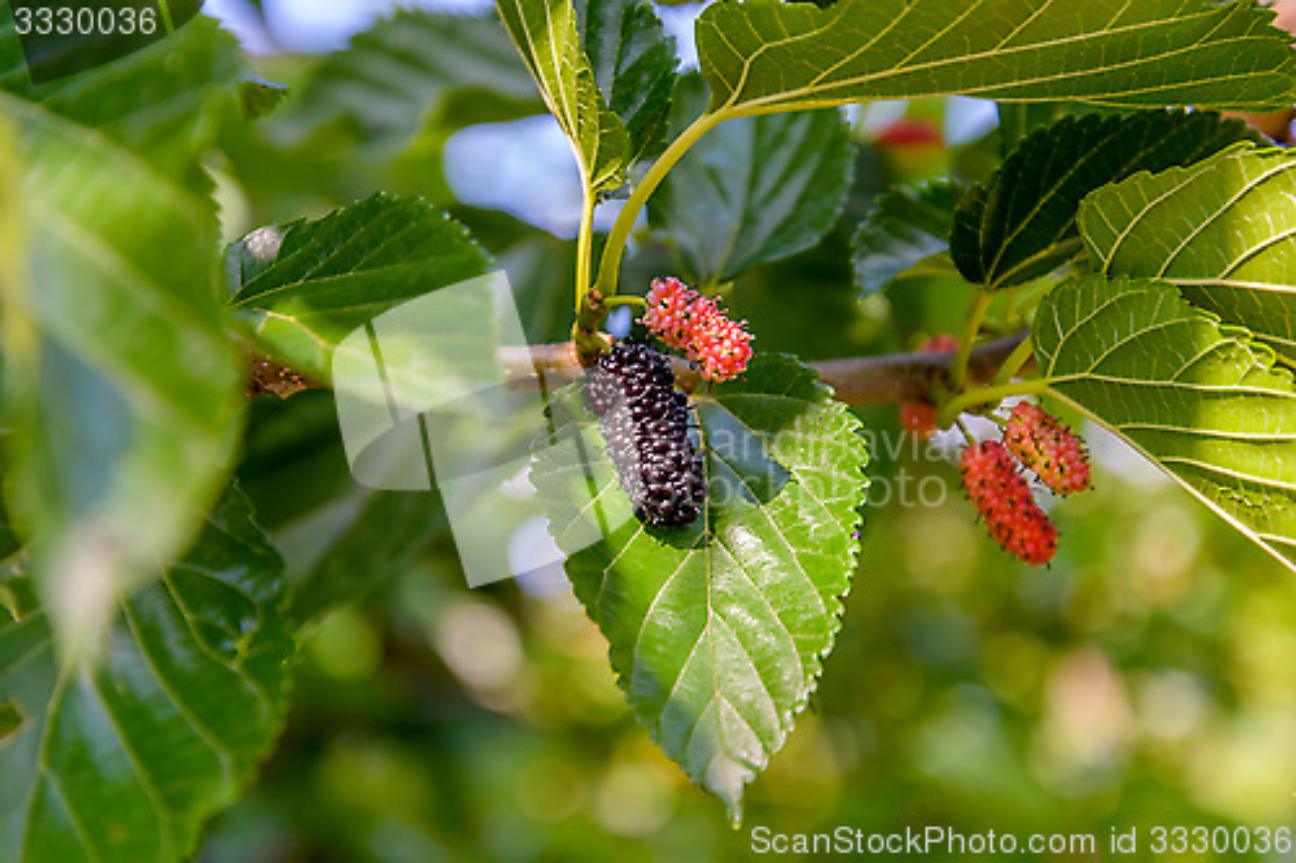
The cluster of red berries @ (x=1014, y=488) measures 1.9 centimeters across.
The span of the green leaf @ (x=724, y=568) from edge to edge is 4.0 centimeters.
